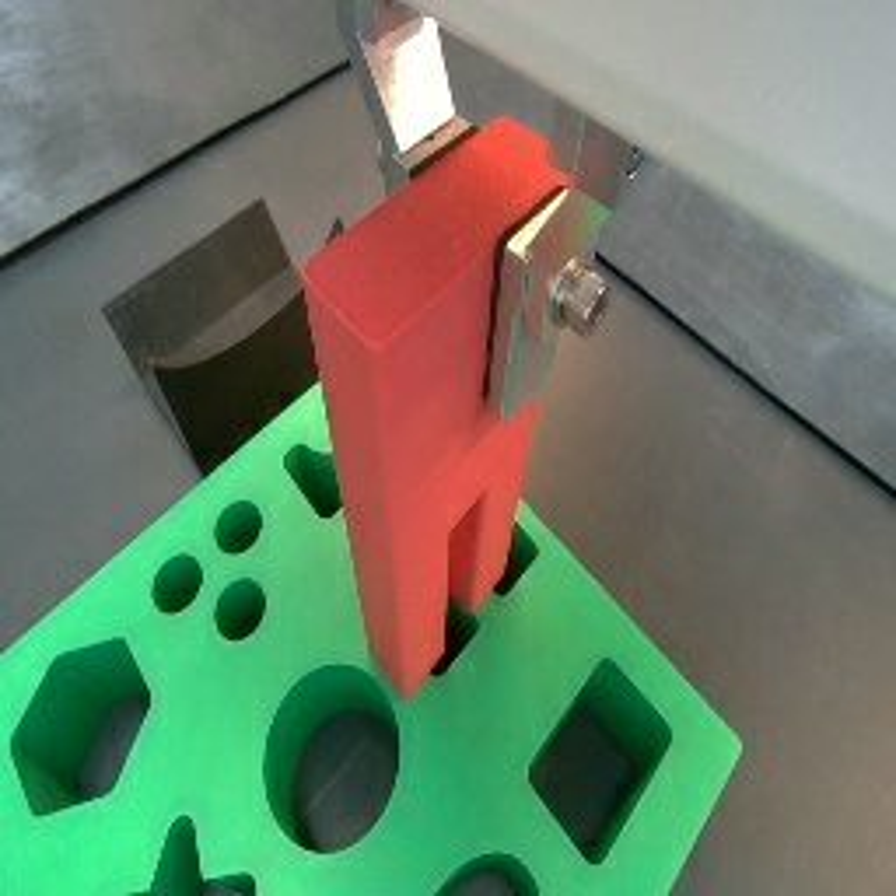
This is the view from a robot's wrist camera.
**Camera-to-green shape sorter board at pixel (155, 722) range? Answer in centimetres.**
approx. 21.7 centimeters

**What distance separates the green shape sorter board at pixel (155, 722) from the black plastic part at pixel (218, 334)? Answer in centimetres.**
approx. 21.1 centimeters

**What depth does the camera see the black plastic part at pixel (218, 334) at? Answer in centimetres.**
approx. 37.0 centimeters

